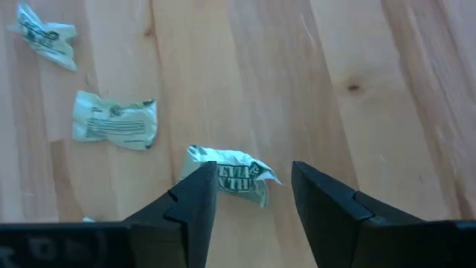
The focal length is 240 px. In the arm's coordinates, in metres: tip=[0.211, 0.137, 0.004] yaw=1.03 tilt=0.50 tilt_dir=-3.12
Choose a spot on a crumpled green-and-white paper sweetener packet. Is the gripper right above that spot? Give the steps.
Crumpled green-and-white paper sweetener packet: pixel (232, 179)
Spot straight below the gripper: (264, 171)
Offset right in the image ~ -0.016 m
Offset up in the image ~ -0.004 m
Image right, in the arm's axes = (cos(yaw), sin(yaw)) = (cos(1.03), sin(1.03)) = (0.515, 0.857)
Image up, in the arm's axes = (-sin(yaw), cos(yaw)) = (-0.857, 0.515)
Move = offset right * image right + offset up * image up = -0.016 * (0.515, 0.857) + (-0.004) * (-0.857, 0.515) = (-0.005, -0.016) m
Target = tip + move = (0.211, 0.137) + (-0.005, -0.016) = (0.206, 0.121) m
Length of the move = sqrt((-0.005)**2 + (-0.016)**2) = 0.017 m
Lined up (within 0.02 m)? 0.017 < 0.02, so yes
